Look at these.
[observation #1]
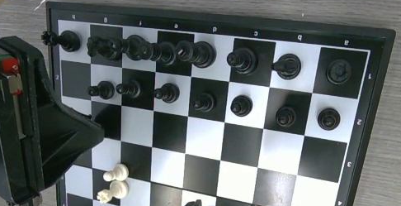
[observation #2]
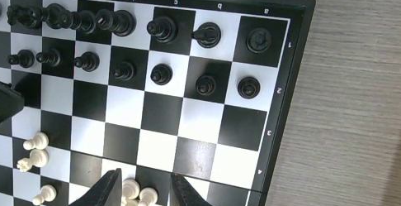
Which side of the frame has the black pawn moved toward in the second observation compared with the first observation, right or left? left
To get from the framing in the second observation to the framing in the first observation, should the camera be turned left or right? left
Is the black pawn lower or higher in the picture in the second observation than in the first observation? higher
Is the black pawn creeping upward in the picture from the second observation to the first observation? no
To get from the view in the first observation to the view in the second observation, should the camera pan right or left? right
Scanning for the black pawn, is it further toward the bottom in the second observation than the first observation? no
